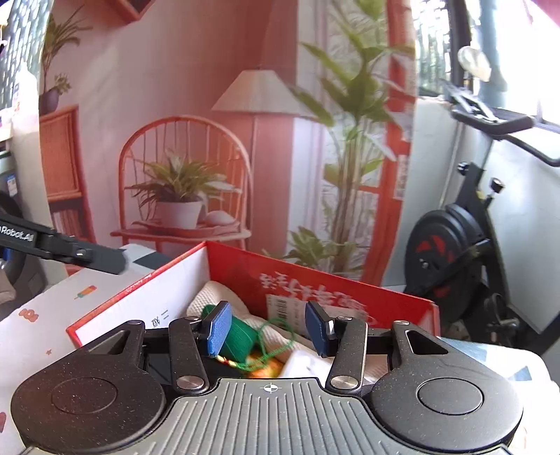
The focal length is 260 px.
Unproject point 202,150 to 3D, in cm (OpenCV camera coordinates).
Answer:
(-18.1, -26.5, 68.6)

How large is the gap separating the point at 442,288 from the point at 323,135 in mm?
741

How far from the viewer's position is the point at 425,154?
1020mm

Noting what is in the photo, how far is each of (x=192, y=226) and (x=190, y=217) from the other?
29 millimetres

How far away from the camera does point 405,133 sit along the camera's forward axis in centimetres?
68.2

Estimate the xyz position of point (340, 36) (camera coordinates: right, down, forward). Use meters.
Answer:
(0.207, -0.592, 0.545)

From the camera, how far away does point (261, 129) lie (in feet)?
2.200

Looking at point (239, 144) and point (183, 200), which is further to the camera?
point (183, 200)

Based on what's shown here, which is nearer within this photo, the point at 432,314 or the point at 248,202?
the point at 432,314

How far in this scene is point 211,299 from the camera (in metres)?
0.331

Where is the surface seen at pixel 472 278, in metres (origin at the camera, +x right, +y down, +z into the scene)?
(0.719, 0.118, 0.704)

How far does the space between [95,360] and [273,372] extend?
230 millimetres

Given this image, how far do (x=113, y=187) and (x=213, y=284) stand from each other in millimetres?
582

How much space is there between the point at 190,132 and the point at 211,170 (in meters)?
0.127

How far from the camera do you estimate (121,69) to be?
54.3 centimetres

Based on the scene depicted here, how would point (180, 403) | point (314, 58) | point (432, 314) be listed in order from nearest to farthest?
point (180, 403) → point (432, 314) → point (314, 58)

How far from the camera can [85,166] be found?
0.658 m

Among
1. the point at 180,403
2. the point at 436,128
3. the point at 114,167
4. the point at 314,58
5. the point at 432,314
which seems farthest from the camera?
the point at 436,128

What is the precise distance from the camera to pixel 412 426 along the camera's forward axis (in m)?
0.039

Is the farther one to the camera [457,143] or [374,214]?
[457,143]

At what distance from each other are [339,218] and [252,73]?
0.504 meters

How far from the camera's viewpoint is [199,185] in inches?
28.76

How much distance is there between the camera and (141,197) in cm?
73.0
